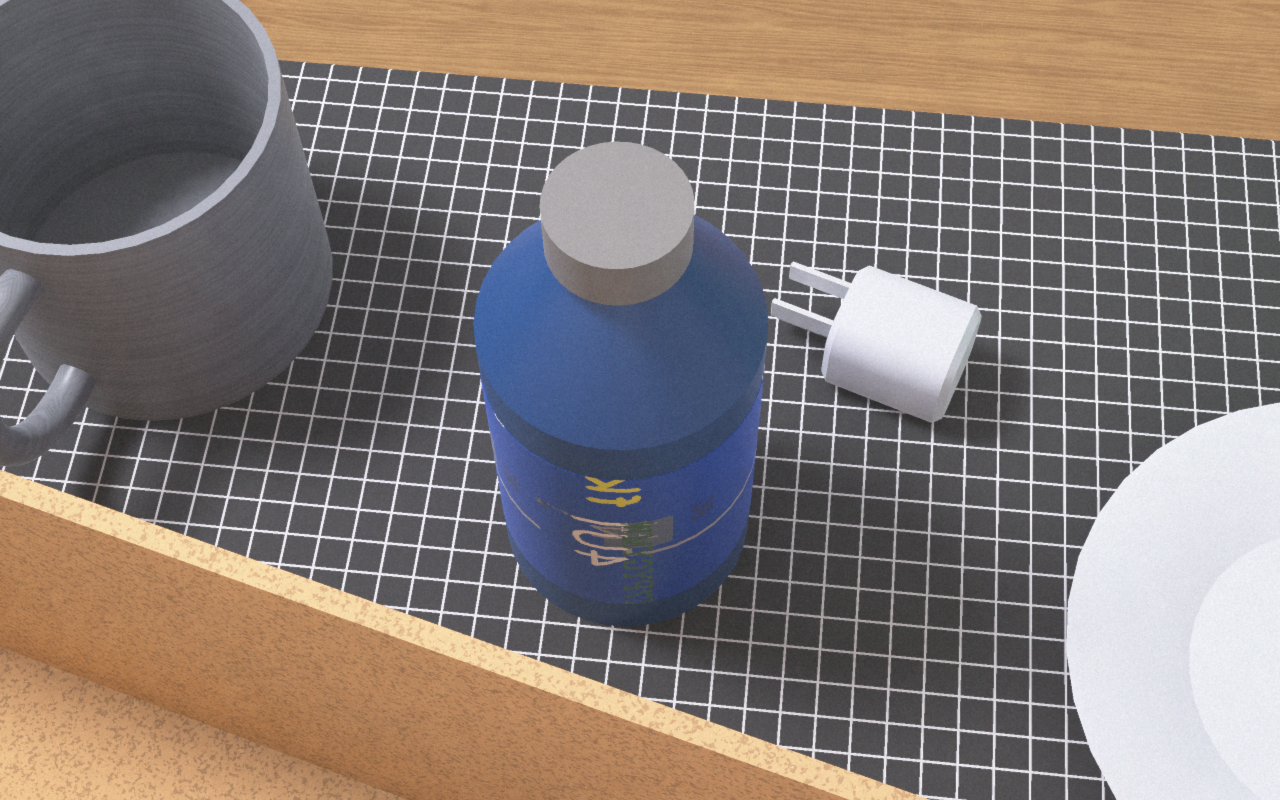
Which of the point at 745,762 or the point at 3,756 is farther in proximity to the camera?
the point at 3,756

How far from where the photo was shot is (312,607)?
0.330 meters

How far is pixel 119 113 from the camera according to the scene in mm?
504

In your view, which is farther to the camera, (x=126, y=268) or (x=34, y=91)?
(x=34, y=91)

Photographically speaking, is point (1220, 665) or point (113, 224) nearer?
point (1220, 665)

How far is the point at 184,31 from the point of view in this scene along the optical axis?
47.4cm

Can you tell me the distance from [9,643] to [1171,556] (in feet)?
0.949

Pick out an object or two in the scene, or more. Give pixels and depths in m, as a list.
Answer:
- bottle [623,389]: 0.364 m

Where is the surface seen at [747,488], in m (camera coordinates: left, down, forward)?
(-0.026, 0.021, 0.431)

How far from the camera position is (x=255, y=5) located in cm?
156.4

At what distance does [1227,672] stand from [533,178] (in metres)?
0.233

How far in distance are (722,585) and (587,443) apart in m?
0.103

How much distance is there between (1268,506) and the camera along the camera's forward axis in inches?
18.16

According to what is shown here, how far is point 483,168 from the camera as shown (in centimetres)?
52.5

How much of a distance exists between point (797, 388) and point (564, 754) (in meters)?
0.165

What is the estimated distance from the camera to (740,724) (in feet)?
1.453

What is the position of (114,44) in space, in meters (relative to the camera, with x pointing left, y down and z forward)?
(0.140, -0.095, 0.480)

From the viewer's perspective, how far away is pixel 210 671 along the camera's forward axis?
1.298 feet
